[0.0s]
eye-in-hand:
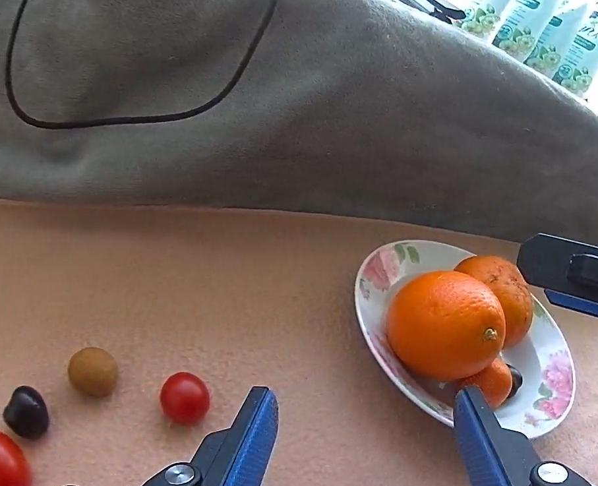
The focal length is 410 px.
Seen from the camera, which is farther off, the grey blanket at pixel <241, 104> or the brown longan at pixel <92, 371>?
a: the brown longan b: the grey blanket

b

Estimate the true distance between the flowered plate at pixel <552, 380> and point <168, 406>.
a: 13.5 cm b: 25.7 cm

b

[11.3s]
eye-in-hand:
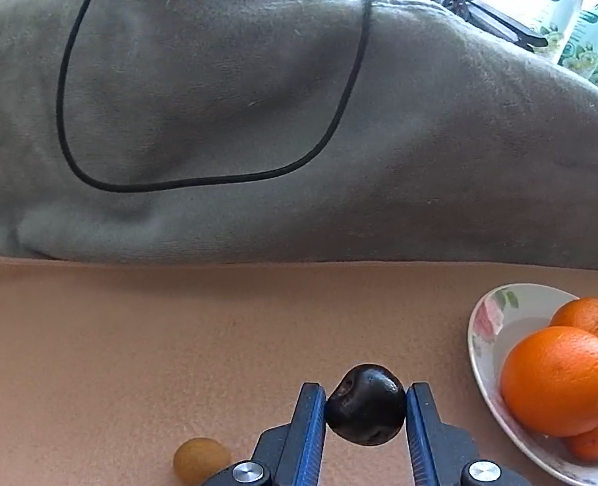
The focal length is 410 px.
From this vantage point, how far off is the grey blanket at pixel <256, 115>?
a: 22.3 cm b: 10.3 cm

a

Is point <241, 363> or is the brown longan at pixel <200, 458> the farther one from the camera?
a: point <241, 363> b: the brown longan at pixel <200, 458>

a

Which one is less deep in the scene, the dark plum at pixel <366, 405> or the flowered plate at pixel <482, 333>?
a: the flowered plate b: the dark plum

b

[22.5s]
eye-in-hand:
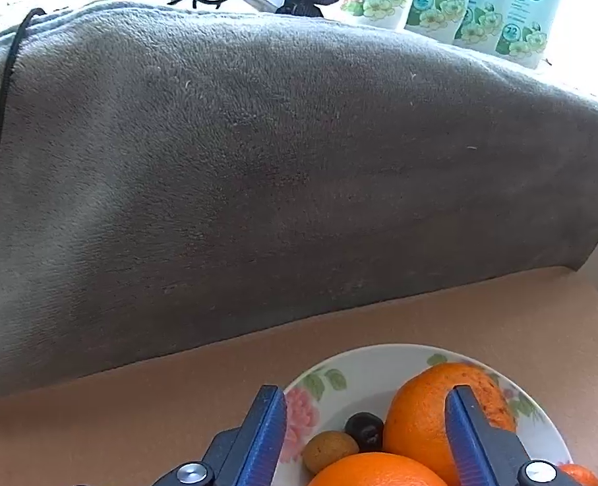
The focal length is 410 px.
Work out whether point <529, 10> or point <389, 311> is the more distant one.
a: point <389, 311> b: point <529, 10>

b

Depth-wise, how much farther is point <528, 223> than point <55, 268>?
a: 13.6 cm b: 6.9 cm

a

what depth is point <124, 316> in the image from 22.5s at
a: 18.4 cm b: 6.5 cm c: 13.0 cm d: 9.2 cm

a

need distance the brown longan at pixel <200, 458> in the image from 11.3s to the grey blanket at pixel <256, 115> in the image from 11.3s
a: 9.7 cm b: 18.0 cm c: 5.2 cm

b

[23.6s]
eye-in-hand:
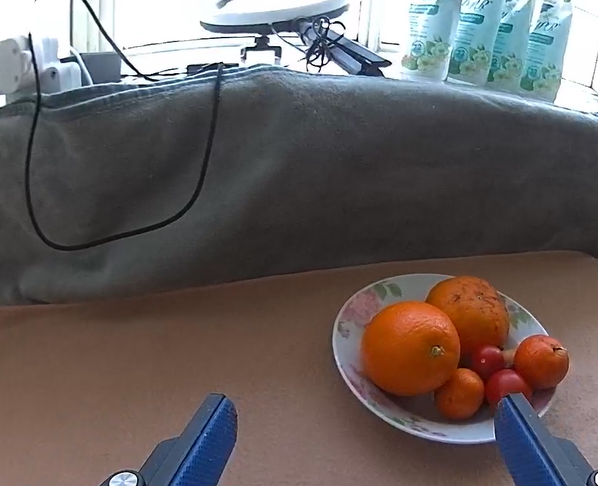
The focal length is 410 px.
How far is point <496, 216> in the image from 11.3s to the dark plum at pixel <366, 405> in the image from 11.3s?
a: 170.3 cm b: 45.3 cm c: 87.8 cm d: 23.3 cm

d

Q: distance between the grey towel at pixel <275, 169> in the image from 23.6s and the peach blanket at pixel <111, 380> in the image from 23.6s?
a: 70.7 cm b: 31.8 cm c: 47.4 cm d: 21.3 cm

d

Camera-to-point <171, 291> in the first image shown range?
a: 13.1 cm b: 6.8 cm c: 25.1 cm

c

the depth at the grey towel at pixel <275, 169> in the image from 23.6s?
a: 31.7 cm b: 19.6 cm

a

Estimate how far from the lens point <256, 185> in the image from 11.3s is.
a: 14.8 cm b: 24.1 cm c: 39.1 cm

b

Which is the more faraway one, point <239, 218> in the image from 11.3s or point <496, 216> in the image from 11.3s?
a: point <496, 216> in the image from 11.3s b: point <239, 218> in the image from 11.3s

a

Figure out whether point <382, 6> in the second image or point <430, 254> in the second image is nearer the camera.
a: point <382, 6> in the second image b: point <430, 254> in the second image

a

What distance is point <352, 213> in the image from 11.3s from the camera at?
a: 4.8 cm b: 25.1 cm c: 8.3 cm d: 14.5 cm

b

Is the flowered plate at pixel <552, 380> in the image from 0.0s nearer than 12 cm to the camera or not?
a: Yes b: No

b

